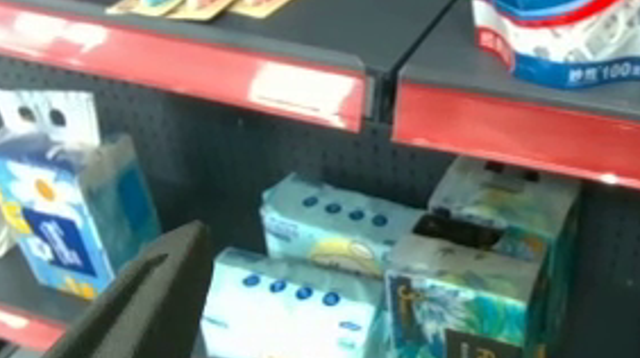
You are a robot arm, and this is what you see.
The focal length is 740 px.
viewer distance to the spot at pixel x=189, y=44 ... 579 mm.
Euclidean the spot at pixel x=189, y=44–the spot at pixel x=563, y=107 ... 276 mm.
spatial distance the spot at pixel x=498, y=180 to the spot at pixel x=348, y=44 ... 310 mm.
